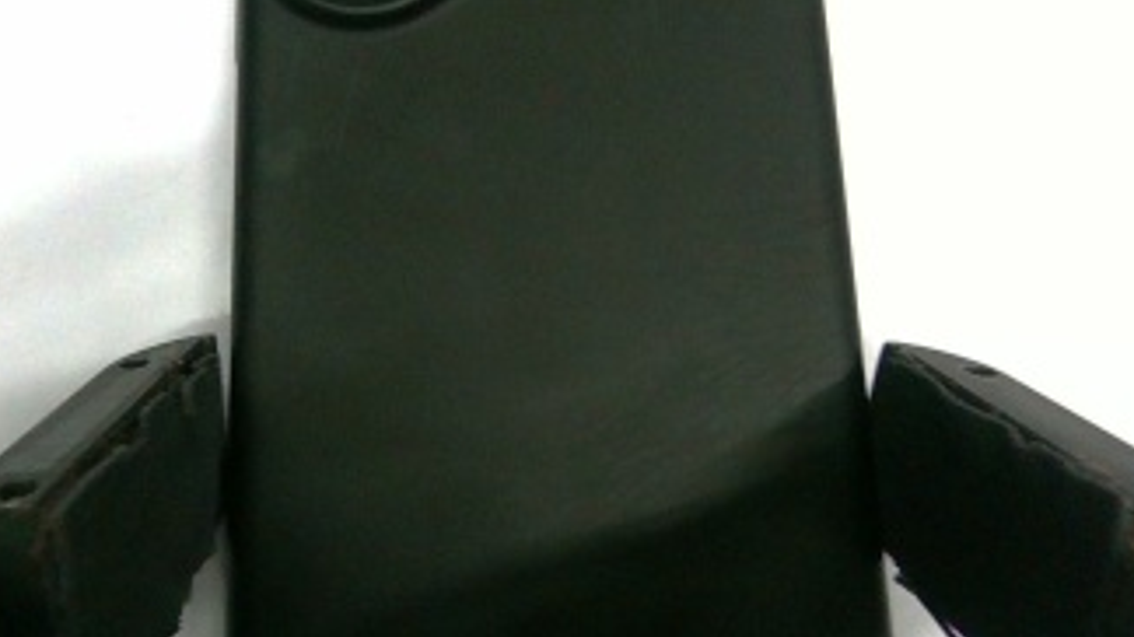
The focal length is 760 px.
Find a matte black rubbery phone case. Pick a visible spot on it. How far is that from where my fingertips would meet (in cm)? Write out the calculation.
Where the fingertips would meet: pixel (541, 401), depth ≈ 11.2 cm
Matte black rubbery phone case: pixel (558, 589), depth ≈ 8.9 cm
Forward = object depth - fingertip depth = 8.9 - 11.2 = -2.3 cm
Right of the fingertips ≈ 0.0 cm
Down from the fingertips ≈ 2.1 cm
Distance = √(forward² + right² + down²) = √((-2.3)² + 0.0² + 2.1²) = 3.1 cm
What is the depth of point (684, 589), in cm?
8.9
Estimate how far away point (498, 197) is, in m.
0.10
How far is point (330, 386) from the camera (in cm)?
9.4
